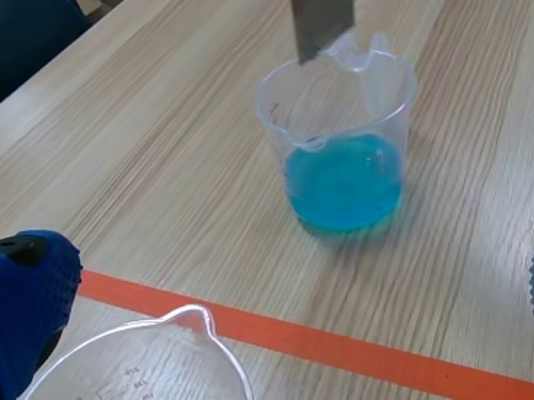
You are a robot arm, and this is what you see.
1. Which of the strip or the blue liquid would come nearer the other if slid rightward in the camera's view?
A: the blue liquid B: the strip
A: the blue liquid
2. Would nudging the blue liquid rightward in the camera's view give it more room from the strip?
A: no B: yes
A: no
